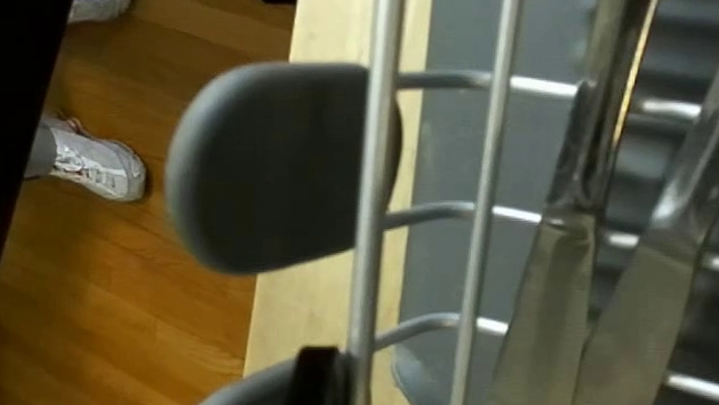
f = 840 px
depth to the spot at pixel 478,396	23.5cm
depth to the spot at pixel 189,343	170.2cm
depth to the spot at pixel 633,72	18.1cm
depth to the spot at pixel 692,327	21.1cm
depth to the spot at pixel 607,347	19.4cm
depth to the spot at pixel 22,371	204.1cm
